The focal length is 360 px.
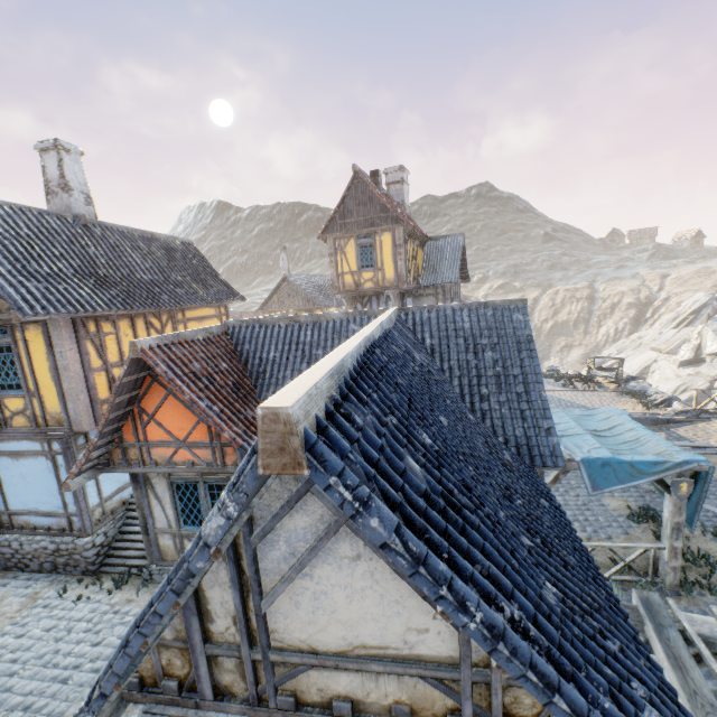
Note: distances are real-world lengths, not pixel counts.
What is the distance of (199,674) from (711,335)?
50.7m

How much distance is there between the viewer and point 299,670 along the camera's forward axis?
9.67 ft

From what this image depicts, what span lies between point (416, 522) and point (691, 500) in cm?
936

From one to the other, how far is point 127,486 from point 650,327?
6524 cm

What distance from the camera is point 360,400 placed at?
2535mm

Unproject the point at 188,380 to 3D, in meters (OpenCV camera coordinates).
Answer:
(-3.39, 0.44, 7.17)

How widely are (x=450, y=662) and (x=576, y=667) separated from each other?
0.96 m

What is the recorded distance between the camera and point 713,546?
8.96 m

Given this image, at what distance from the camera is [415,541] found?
1.70 meters

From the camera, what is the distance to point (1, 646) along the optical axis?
25.7ft

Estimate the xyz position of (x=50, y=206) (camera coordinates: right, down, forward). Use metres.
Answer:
(-9.93, -4.90, 11.58)

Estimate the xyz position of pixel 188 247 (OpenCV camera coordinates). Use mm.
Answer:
(-7819, -5135, 16516)

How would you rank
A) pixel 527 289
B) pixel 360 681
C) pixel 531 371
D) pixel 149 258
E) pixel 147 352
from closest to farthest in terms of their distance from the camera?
1. pixel 360 681
2. pixel 147 352
3. pixel 531 371
4. pixel 149 258
5. pixel 527 289

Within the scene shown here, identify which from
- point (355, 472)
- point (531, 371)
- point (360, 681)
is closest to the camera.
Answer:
point (355, 472)

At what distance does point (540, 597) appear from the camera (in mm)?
2471

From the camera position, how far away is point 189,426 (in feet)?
25.5

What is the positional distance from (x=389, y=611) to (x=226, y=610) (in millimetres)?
1362

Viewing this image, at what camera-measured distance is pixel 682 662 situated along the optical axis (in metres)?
3.54

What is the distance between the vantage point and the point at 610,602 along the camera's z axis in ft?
12.1

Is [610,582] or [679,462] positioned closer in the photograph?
[679,462]

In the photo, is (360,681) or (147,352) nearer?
(360,681)

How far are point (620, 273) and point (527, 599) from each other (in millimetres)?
93174
